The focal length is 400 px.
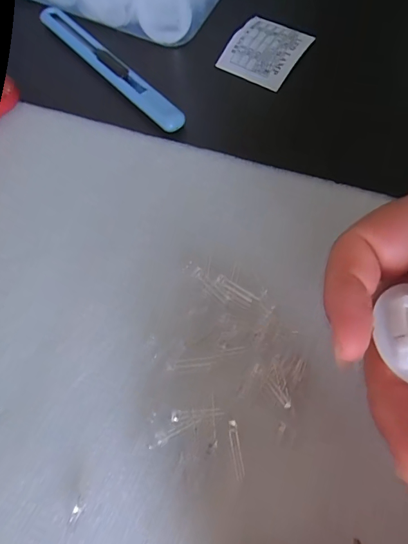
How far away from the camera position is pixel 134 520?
0.483 feet

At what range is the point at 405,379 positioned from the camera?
0.124 m

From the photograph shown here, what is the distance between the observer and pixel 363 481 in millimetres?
149

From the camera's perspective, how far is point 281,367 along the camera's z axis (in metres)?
0.162

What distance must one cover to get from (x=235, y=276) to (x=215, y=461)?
75 mm

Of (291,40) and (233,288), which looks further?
(291,40)

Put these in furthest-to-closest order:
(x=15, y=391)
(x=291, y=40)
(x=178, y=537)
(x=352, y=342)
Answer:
1. (x=291, y=40)
2. (x=15, y=391)
3. (x=178, y=537)
4. (x=352, y=342)

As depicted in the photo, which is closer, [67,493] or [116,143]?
[67,493]

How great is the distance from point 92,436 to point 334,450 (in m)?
0.094

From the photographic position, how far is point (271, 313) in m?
0.171

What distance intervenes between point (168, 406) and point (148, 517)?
0.039 metres

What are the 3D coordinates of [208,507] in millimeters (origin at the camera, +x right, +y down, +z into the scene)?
(2, 85, 146)

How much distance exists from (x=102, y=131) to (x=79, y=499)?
17.5cm

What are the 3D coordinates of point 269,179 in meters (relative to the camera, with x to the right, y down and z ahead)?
(0.033, -0.047, 0.204)

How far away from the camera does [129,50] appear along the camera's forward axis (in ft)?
0.878

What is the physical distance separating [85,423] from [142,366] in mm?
31

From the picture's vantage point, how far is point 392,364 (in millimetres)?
125

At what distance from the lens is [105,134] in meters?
0.216

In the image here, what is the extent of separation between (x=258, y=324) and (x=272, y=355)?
0.014 metres

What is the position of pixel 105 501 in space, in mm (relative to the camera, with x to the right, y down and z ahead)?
(-36, 85, 150)

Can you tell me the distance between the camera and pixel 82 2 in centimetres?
25.4

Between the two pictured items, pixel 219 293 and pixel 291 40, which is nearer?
pixel 219 293

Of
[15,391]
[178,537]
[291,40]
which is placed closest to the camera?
[178,537]
